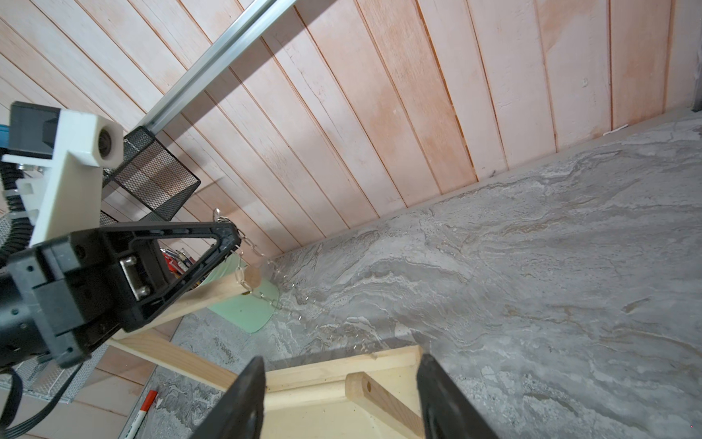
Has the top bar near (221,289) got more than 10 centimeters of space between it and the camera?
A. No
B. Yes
B.

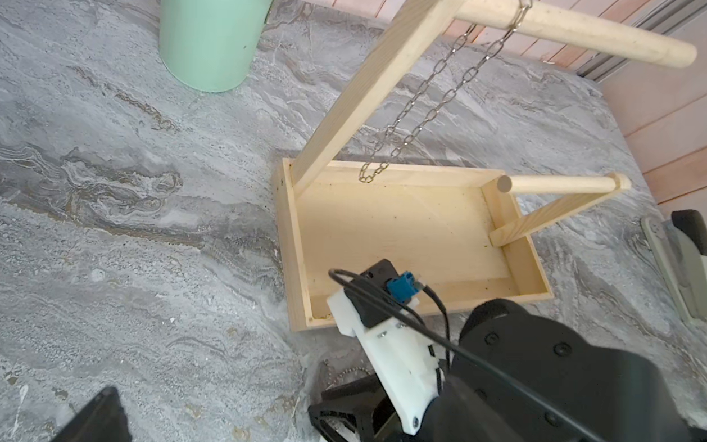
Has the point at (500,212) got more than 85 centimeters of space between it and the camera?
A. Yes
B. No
B.

